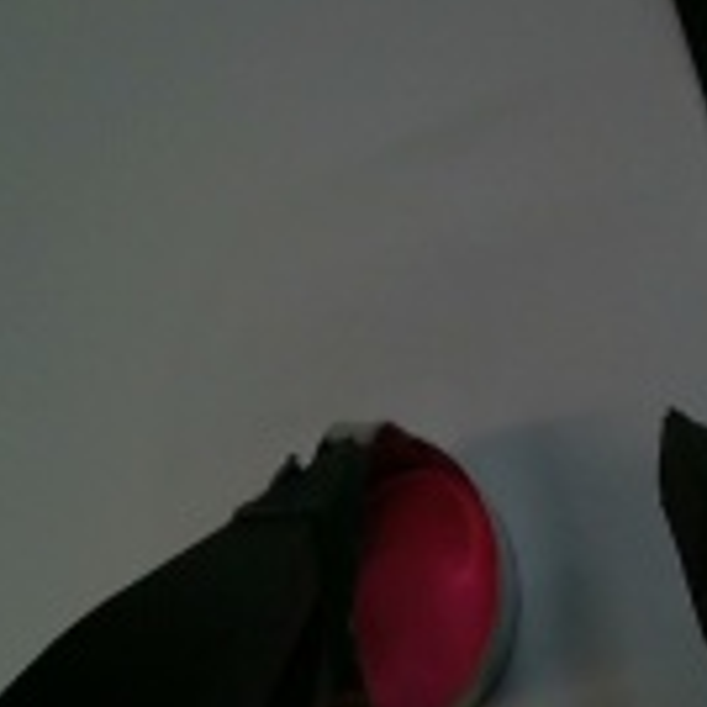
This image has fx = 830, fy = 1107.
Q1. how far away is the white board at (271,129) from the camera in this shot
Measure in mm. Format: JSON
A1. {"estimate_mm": 282}

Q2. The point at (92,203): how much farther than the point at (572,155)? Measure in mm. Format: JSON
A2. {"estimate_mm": 61}

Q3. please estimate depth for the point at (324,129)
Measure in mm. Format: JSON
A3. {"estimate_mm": 274}

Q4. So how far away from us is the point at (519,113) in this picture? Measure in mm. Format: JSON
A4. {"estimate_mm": 250}

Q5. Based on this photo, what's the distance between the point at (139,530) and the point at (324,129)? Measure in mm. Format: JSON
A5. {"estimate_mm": 111}

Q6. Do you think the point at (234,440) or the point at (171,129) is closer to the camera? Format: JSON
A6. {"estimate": "point at (234,440)"}

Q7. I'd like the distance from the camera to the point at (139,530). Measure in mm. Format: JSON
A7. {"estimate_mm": 259}

